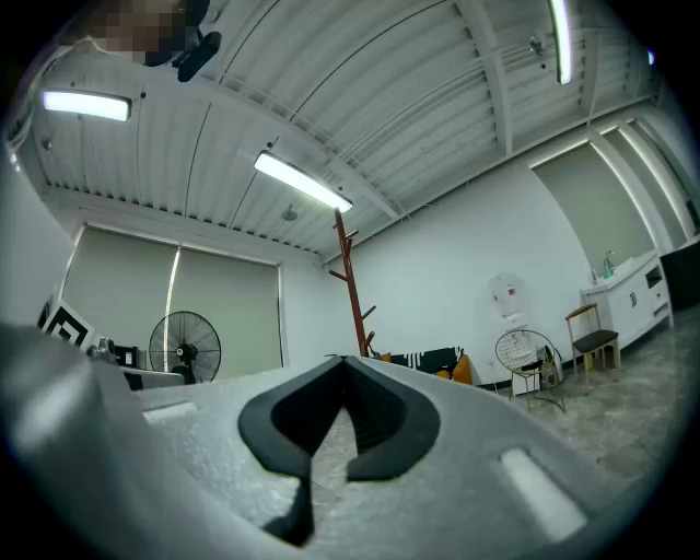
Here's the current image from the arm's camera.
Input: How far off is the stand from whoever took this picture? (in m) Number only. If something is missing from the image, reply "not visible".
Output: 0.68
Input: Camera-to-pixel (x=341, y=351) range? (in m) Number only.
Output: 2.94
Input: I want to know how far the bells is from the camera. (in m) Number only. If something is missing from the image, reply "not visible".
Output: not visible
